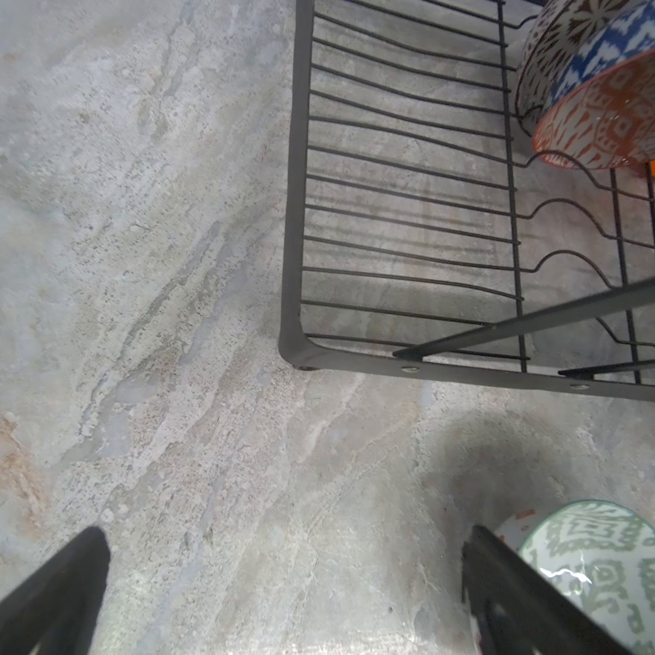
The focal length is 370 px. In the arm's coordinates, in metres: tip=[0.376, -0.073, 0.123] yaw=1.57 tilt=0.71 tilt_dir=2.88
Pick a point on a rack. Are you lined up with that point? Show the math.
Rack: at (474, 265)
Going straight down, the gripper lands at: (244, 476)
Gap right in the picture ≈ 0.155 m
Gap up in the picture ≈ 0.123 m
Picture right, in the arm's axes = (cos(yaw), sin(yaw)) = (cos(1.57), sin(1.57)) = (0.001, 1.000)
Picture up, in the arm's axes = (-sin(yaw), cos(yaw)) = (-1.000, 0.001)
Move = gap right * picture right + gap up * picture up = 0.155 * (0.001, 1.000) + 0.123 * (-1.000, 0.001) = (-0.123, 0.155) m
New position = tip + move = (0.376, -0.073) + (-0.123, 0.155) = (0.253, 0.082) m
Length of the move = sqrt((-0.123)^2 + 0.155^2) = 0.198 m
Lined up (within 0.02 m)? 0.198 >= 0.02, so no
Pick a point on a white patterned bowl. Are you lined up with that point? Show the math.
White patterned bowl: at (594, 549)
Going straight down, the gripper lands at: (244, 476)
Gap right in the picture ≈ 0.198 m
Gap up in the picture ≈ -0.042 m
Picture right, in the arm's axes = (cos(yaw), sin(yaw)) = (cos(1.57), sin(1.57)) = (0.001, 1.000)
Picture up, in the arm's axes = (-sin(yaw), cos(yaw)) = (-1.000, 0.001)
Move = gap right * picture right + gap up * picture up = 0.198 * (0.001, 1.000) + (-0.042) * (-1.000, 0.001) = (0.042, 0.198) m
New position = tip + move = (0.376, -0.073) + (0.042, 0.198) = (0.418, 0.125) m
Length of the move = sqrt(0.042^2 + 0.198^2) = 0.202 m
Lined up (within 0.02 m)? 0.202 >= 0.02, so no
